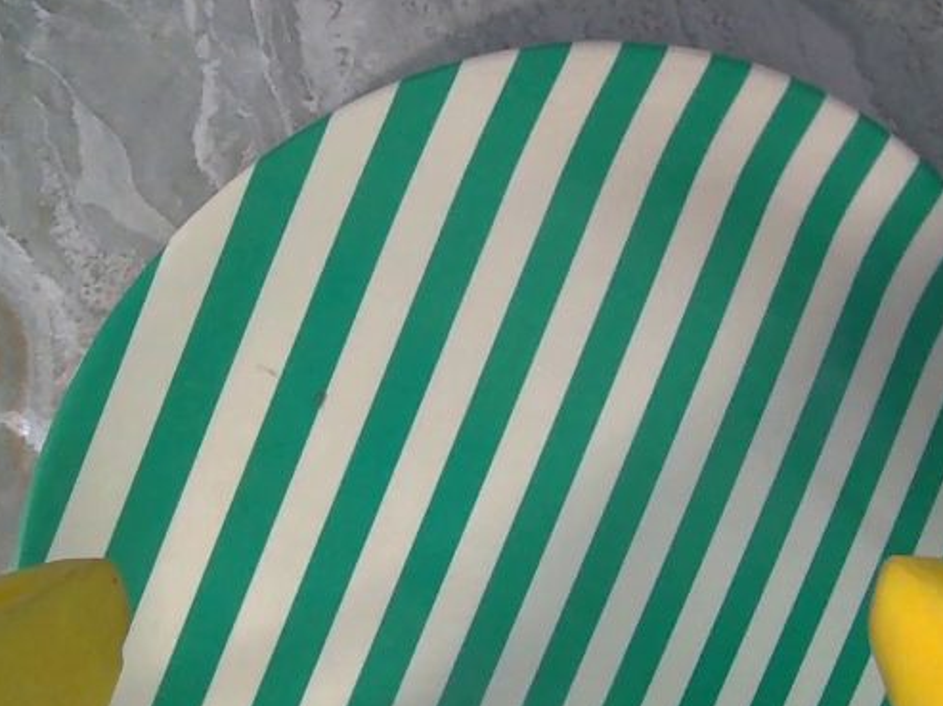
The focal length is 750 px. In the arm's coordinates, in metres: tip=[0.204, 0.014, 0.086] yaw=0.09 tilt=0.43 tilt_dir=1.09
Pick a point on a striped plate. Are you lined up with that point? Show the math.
Striped plate: pixel (505, 442)
Spot straight below the gripper: (419, 457)
Offset right in the image ~ 0.019 m
Offset up in the image ~ 0.002 m
Image right, in the arm's axes = (cos(yaw), sin(yaw)) = (cos(0.09), sin(0.09)) = (0.996, 0.090)
Image up, in the arm's axes = (-sin(yaw), cos(yaw)) = (-0.090, 0.996)
Move = offset right * image right + offset up * image up = 0.019 * (0.996, 0.090) + 0.002 * (-0.090, 0.996) = (0.019, 0.004) m
Goal = tip + move = (0.204, 0.014) + (0.019, 0.004) = (0.223, 0.018) m
Length of the move = sqrt(0.019**2 + 0.004**2) = 0.019 m
Lined up (within 0.02 m)? 0.019 < 0.02, so yes
